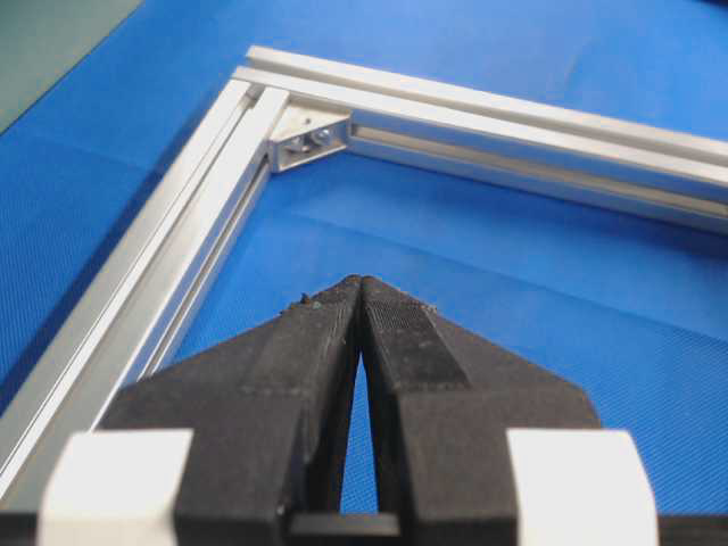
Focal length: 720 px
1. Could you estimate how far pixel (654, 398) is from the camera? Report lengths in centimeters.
27.0 centimeters
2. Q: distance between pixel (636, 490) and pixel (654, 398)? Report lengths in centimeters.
22.8 centimeters
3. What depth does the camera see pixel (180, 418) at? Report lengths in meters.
0.072 meters
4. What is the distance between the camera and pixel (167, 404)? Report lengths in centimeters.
7.4 centimeters
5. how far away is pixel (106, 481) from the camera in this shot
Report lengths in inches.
2.5 inches
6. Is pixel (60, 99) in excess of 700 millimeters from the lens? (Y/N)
N
